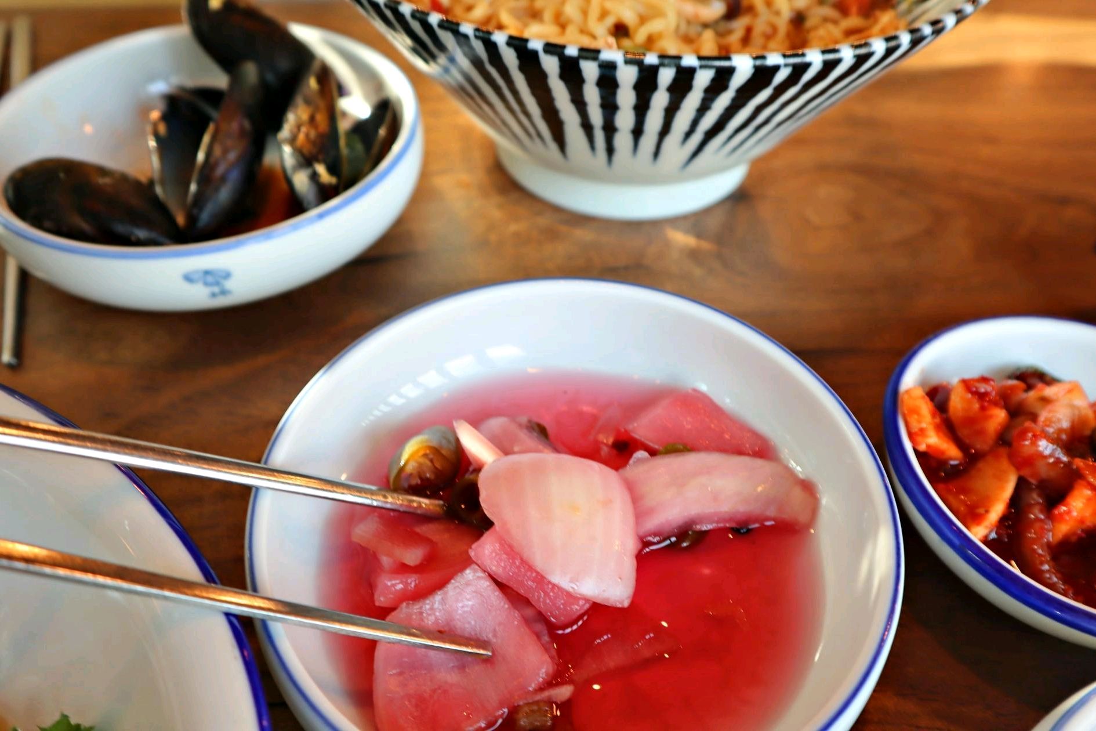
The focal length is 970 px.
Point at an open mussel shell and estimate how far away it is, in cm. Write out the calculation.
Position in the image: (228, 156)
Edges: (202, 239), (254, 64)
Size in pixels = sqrt((254 - 202)^2 + (239 - 64)^2) = 183 px
True size: about 5.5 cm
Depth = focal length * true size / size in pixels = 970 * 5.5 / 183 = 29.2 cm
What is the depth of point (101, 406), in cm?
27.0
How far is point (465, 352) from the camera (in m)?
0.271
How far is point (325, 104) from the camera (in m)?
0.305
